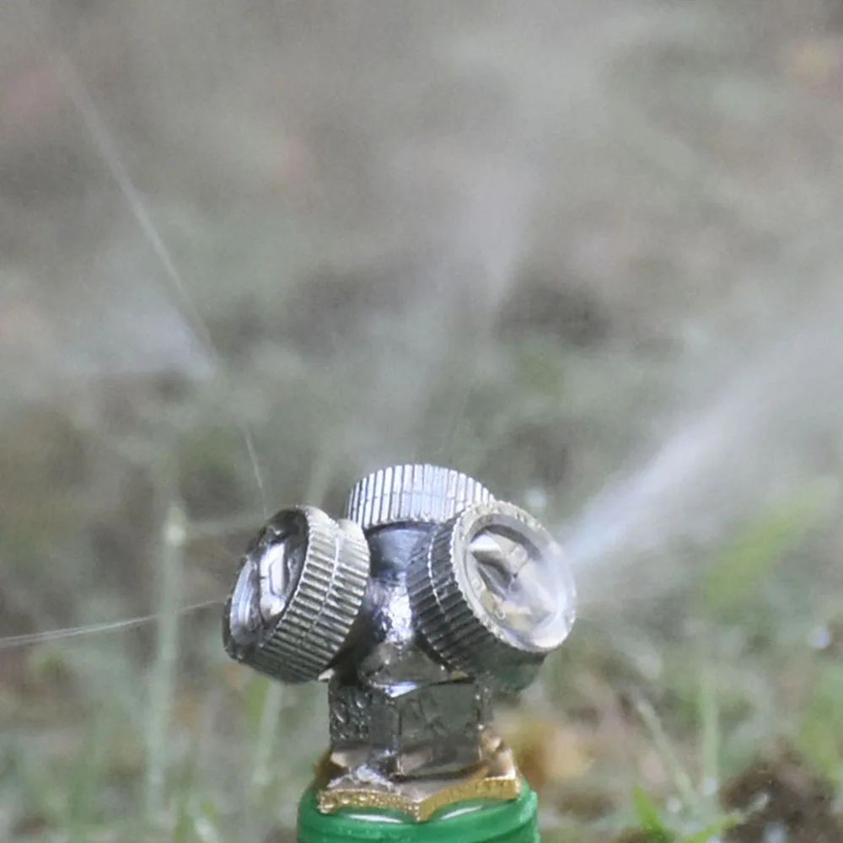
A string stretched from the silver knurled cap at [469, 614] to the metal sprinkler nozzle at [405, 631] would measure 1 cm.
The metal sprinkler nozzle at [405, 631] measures 4 cm across.
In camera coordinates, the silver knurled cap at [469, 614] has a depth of 21 cm.
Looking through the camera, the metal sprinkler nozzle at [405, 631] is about 22 cm away.
